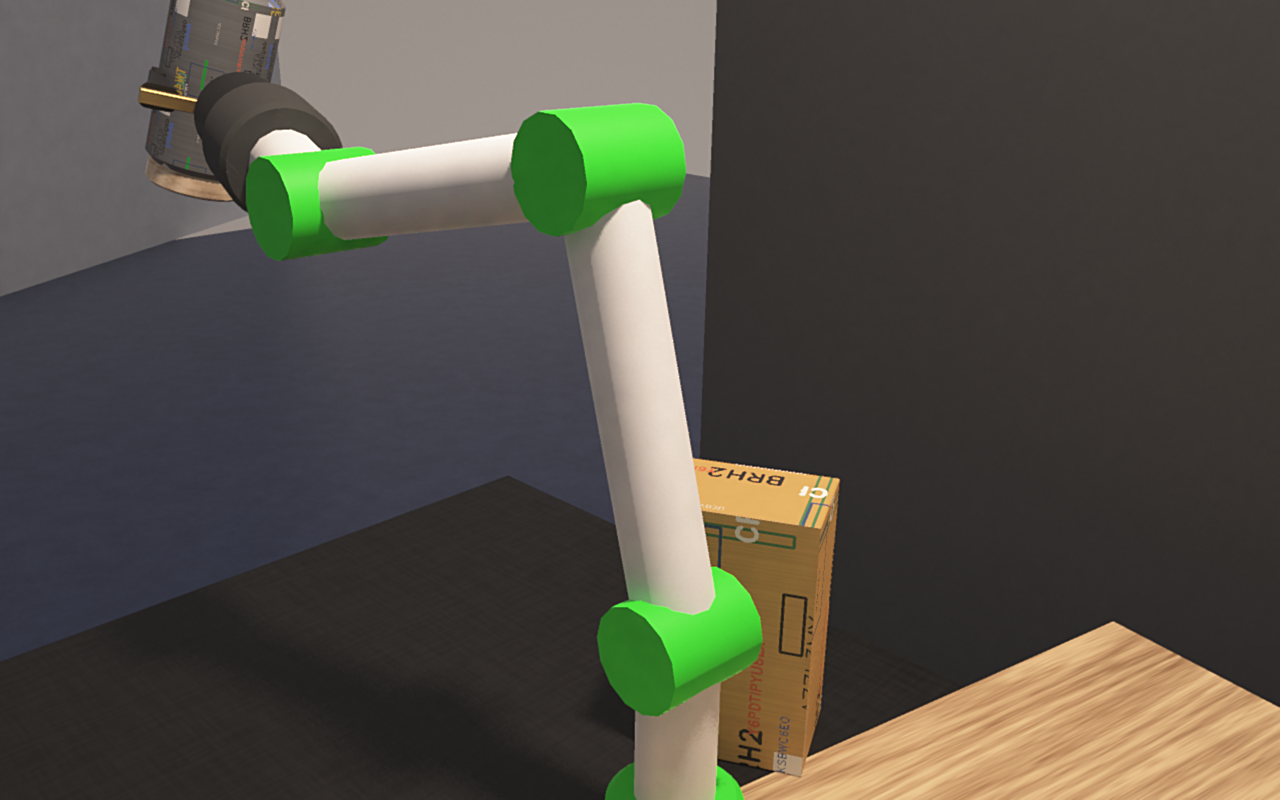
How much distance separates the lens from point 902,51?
96.3 cm

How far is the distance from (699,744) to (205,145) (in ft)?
1.45

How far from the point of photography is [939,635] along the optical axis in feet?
3.55

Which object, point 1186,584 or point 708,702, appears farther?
point 1186,584

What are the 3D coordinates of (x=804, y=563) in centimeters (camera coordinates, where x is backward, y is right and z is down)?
(-60.3, 8.6, 8.6)

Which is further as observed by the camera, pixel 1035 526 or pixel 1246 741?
pixel 1035 526

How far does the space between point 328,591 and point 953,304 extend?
1.848 feet

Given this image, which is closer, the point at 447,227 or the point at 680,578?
the point at 680,578

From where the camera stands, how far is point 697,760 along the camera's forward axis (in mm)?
553

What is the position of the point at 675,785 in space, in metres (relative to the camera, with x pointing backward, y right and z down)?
(-0.555, 0.017, 0.186)

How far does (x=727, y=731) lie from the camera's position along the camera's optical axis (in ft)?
2.14

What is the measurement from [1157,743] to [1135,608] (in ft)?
0.90

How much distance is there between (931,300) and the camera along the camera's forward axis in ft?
3.29

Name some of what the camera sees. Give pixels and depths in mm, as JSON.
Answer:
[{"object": "jar", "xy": [193, 63], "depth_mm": 764}]

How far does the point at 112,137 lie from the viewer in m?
4.30

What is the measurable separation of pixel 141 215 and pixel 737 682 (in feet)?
14.55

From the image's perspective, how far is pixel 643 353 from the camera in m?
0.51

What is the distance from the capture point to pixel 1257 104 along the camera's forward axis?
0.79m
